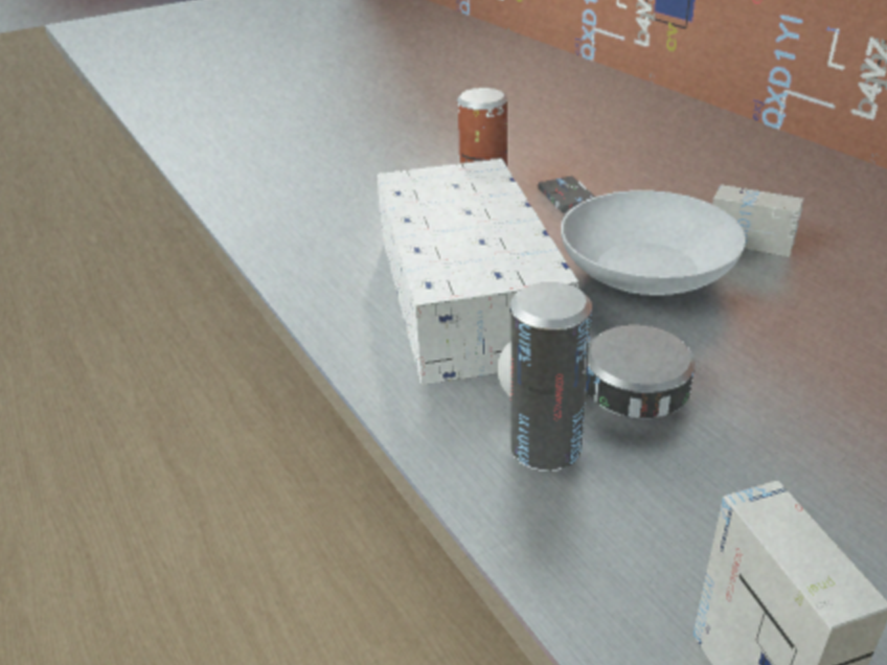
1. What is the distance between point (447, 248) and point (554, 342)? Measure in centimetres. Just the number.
20.8
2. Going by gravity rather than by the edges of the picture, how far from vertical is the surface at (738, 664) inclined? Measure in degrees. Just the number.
0
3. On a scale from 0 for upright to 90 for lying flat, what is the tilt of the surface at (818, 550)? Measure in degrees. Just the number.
90
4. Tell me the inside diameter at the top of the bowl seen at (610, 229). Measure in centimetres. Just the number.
16.8
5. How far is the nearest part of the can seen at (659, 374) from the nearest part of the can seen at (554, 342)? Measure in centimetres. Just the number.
3.6
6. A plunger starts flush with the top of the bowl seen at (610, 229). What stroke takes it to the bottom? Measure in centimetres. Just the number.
4.1
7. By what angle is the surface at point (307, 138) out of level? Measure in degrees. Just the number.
0
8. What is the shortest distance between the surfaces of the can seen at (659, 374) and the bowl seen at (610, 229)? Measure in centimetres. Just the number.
5.5
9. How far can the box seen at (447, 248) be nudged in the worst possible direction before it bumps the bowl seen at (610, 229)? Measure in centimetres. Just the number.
2.9
